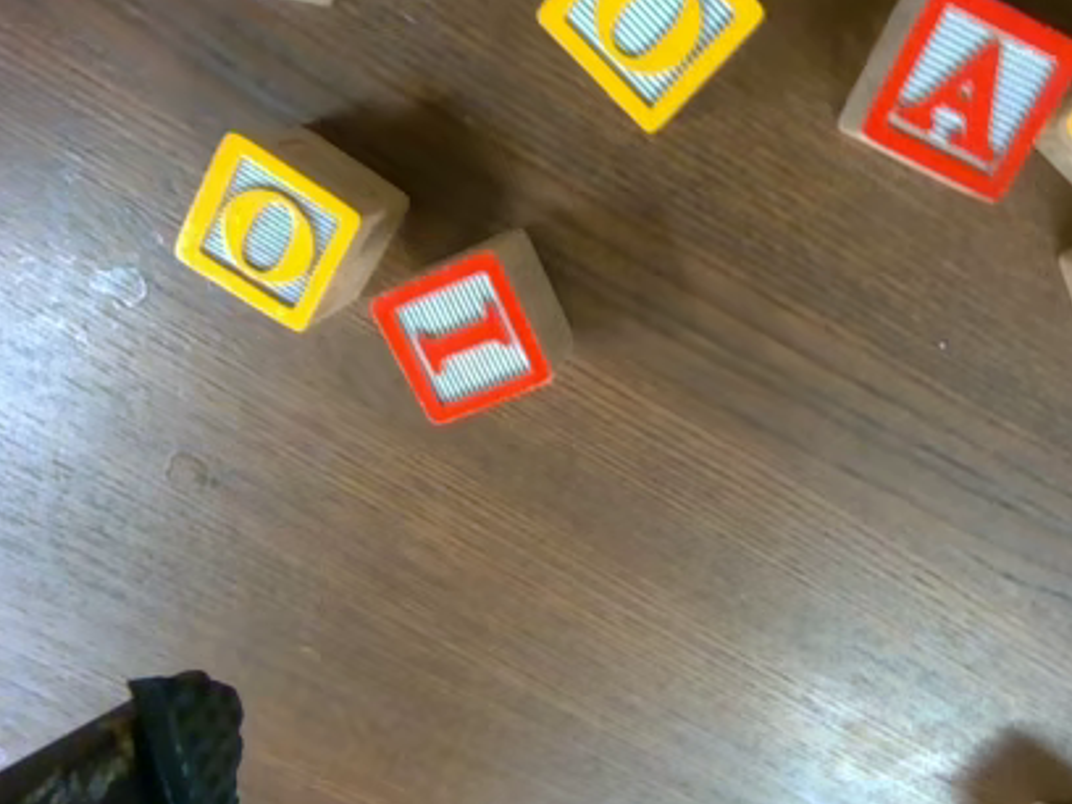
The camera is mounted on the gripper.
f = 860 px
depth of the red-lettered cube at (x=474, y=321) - 17.5 centimetres
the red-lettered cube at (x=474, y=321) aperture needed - 3.6 centimetres
